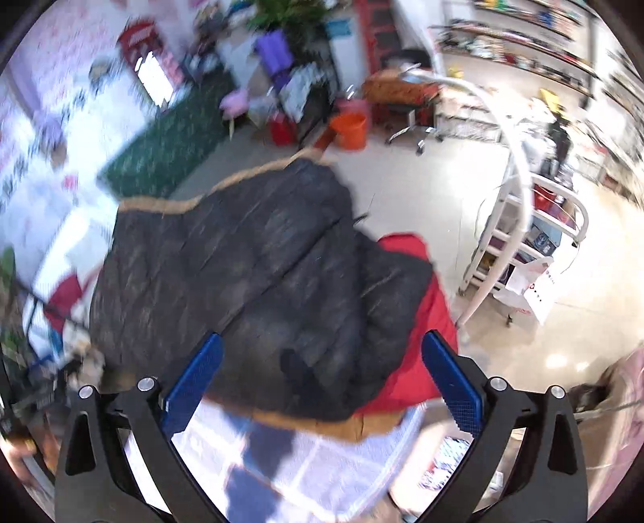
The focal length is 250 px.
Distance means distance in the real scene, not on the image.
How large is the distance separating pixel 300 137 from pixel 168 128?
1365 millimetres

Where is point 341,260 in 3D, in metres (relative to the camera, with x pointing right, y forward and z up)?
(0.016, 0.194, 0.000)

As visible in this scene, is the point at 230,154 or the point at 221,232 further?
the point at 230,154

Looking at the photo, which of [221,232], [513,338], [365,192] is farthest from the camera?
[365,192]

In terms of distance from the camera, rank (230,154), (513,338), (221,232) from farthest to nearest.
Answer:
1. (230,154)
2. (513,338)
3. (221,232)

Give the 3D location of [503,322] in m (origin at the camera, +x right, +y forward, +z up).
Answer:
(0.886, 0.935, -0.296)

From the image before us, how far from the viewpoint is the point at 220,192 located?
0.856 ft

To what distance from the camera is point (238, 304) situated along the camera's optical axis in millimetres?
170

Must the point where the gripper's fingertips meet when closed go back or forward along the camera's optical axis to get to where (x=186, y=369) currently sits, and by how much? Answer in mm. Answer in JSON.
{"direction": "back", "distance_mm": 55}

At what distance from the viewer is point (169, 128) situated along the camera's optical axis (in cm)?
181.9

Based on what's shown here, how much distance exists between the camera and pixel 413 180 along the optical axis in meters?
1.556

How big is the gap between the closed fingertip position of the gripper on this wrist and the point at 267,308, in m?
0.053

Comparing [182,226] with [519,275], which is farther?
[519,275]

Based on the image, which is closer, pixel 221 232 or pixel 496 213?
pixel 221 232

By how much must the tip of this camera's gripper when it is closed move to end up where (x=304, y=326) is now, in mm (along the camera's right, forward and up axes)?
(-12, 30, -6)

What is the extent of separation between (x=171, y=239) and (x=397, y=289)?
253mm

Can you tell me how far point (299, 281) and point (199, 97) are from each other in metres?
2.796

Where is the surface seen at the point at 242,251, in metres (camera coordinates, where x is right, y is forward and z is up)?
(-0.063, 0.195, 0.008)

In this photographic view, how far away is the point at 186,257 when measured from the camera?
225 millimetres

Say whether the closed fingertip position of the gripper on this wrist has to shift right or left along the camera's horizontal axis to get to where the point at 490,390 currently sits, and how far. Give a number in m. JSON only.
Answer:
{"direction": "right", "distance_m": 0.055}

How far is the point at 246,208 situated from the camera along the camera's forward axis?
220mm

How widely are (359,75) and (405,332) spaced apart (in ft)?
8.366

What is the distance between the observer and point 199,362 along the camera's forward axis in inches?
3.28

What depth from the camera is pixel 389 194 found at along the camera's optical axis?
153.2 centimetres

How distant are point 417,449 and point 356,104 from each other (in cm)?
226.2

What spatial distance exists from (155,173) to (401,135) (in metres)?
2.275

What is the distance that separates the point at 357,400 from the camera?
16.6 centimetres
